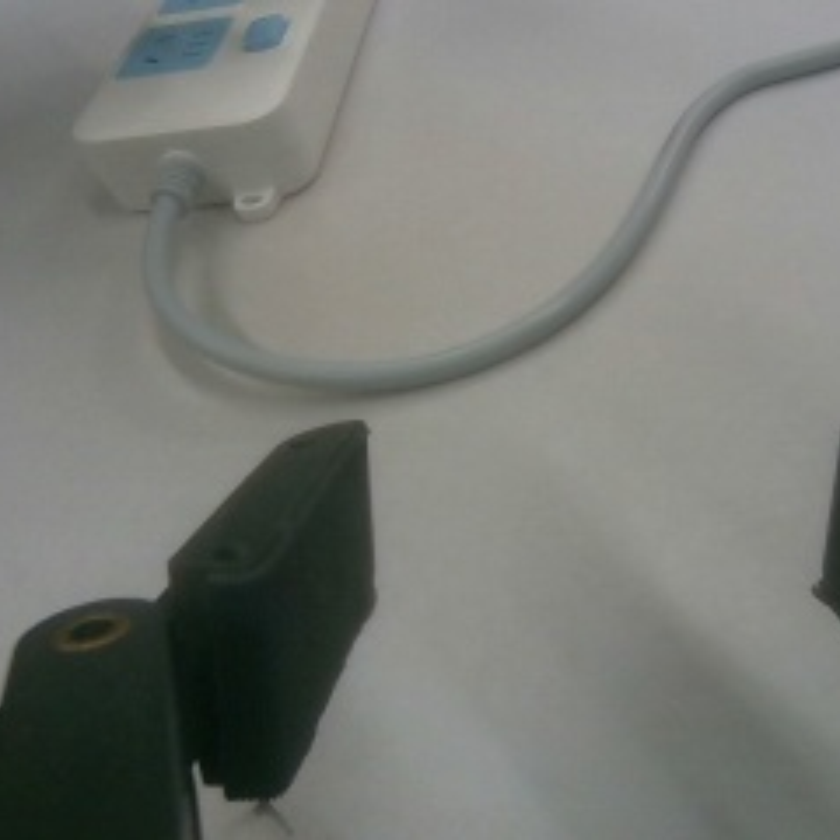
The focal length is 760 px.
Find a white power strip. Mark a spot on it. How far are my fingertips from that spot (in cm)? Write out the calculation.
Where the fingertips would meet: pixel (593, 478), depth ≈ 11.2 cm
White power strip: pixel (222, 89), depth ≈ 22.4 cm
Forward = object depth − fingertip depth = 22.4 − 11.2 = 11.2 cm
Right of the fingertips ≈ -10.1 cm
Down from the fingertips ≈ -10.7 cm
Straight-line distance = √(forward² + right² + down²) = √(11.2² + (-10.1)² + (-10.7)²) = 18.5 cm
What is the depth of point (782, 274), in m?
0.191
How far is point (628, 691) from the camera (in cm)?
14.0
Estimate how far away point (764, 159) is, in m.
0.216
